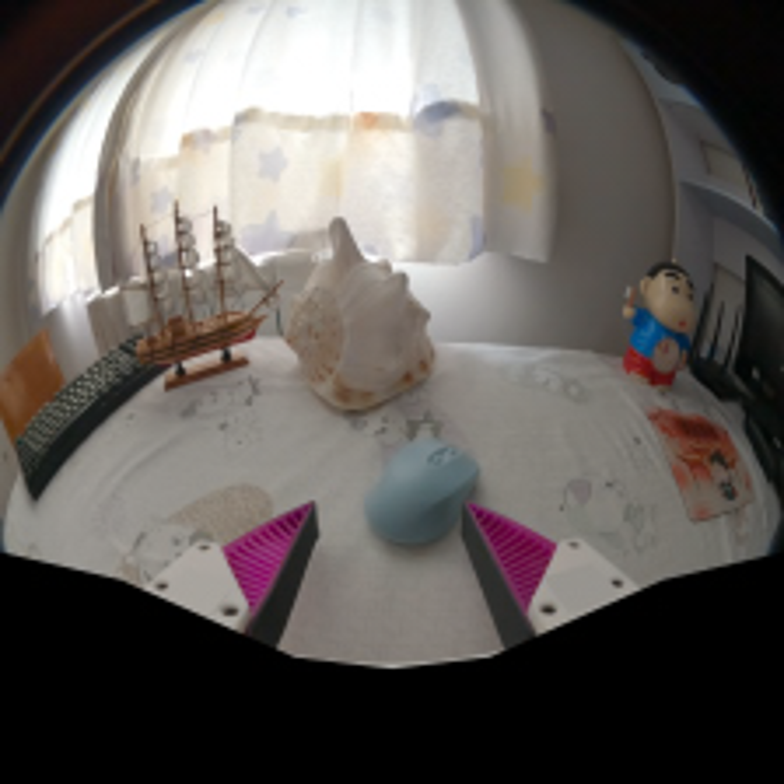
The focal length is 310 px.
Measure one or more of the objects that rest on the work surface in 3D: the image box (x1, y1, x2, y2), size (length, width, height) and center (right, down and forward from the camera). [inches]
blue computer mouse: [364, 438, 480, 546]; [3.1, 2.3, 1.4]; [0.9, 2.8, 8.2] in

